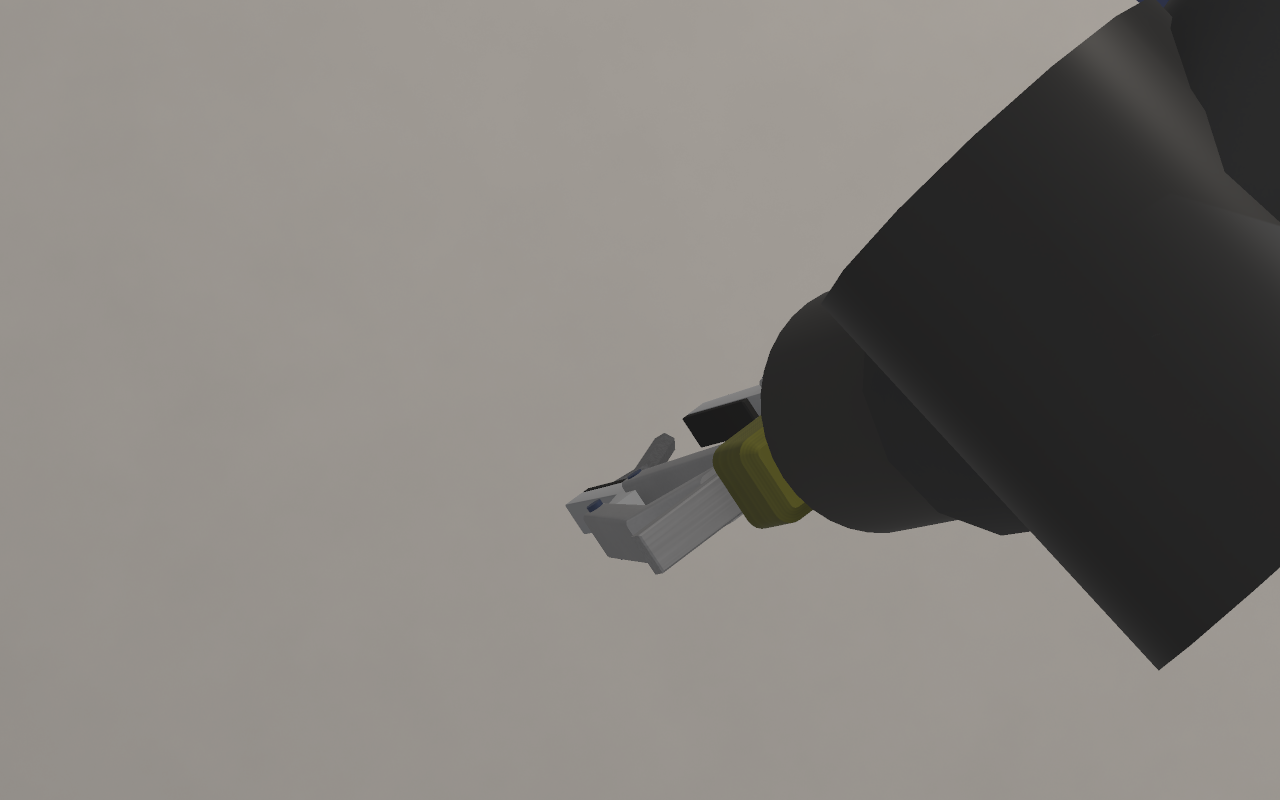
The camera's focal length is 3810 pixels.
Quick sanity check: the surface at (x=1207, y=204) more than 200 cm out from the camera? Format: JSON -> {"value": false}
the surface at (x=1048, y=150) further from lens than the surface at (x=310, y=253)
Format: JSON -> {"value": false}
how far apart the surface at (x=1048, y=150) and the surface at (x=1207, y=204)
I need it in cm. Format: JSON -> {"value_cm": 4}
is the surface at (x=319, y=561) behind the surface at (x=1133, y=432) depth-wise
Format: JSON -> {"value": true}
